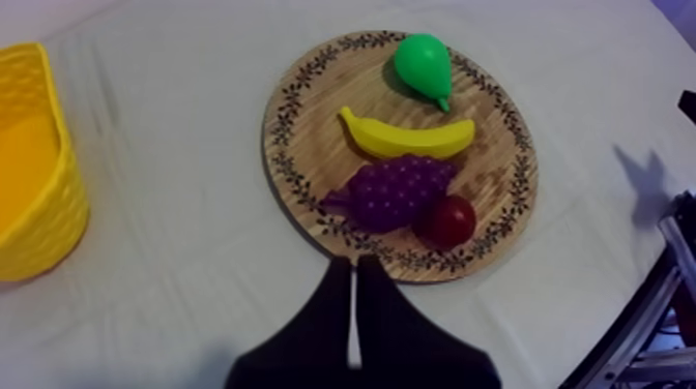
[request] What distance is there between the surface at column 298, row 250 and the surface at column 380, row 173?
1: 22.3 centimetres
2: 2.7 centimetres
3: 11.0 centimetres
4: 5.4 centimetres
[reply] 3
[request] What distance is there between the surface at column 654, row 45 and the surface at column 171, row 143?
1: 101.9 centimetres
2: 46.5 centimetres
[reply] 1
[request] What distance is there between the surface at column 632, row 338 and the surface at column 155, row 47?
1: 150.4 centimetres
2: 74.0 centimetres
[reply] 2
[request] Which one is closer to the lens, the surface at column 654, row 45 or the surface at column 298, row 250, in this image?
1: the surface at column 654, row 45
2: the surface at column 298, row 250
[reply] 2
[request] Determine whether the surface at column 380, row 173 or the surface at column 155, row 47 is closer to the camera.
1: the surface at column 380, row 173
2: the surface at column 155, row 47
[reply] 1
[request] In this picture, how far from the camera is the surface at column 632, row 338?
1: 15.7 centimetres
2: 40.2 centimetres
3: 9.8 centimetres
4: 25.1 centimetres
[reply] 2
[request] How far from the camera would you say the surface at column 171, row 143 is?
1: 88.6 centimetres
2: 60.8 centimetres
3: 41.7 centimetres
4: 28.6 centimetres
[reply] 3
[request] Tell me how far into the scene the surface at column 678, row 171 sits, measured from the camera.
1: 54.9 centimetres
2: 83.0 centimetres
[reply] 1
